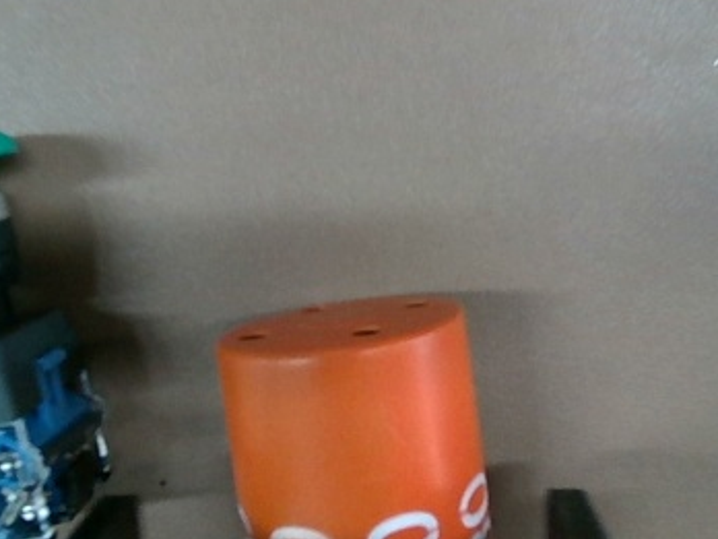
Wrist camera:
between point (448,350) and point (615,242) which is further from camera
=> Point (615,242)
I'd like the distance from the camera to point (510,143).
=> 16.0 centimetres
What's the range from the camera to point (362,81)?
=> 16.1 centimetres
Camera-to-point (246,506) range?
=> 14.2 centimetres
the camera and point (48,440) less than 6.8 centimetres apart?
=> No
How far is point (285,496) from where the picture was taken?
=> 13.5 centimetres
How far from point (285,496) is point (246,506)?
=> 1.1 centimetres
